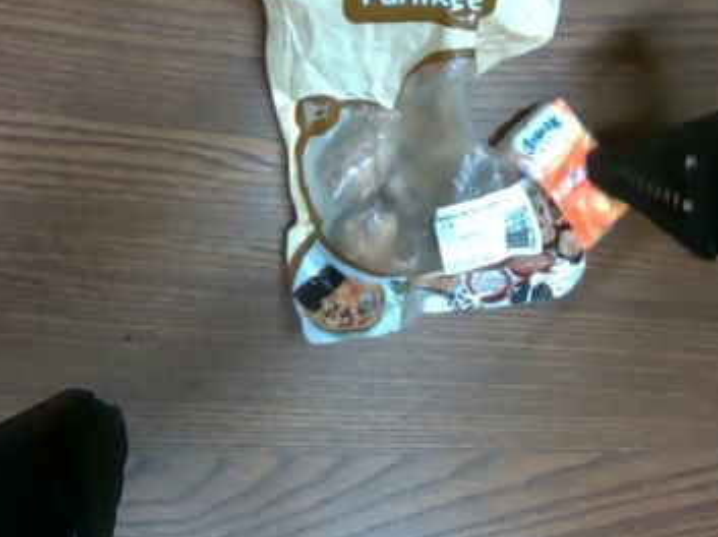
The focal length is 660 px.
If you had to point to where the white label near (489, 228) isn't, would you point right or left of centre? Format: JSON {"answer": "left"}
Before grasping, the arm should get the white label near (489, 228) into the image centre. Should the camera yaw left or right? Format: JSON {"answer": "right"}
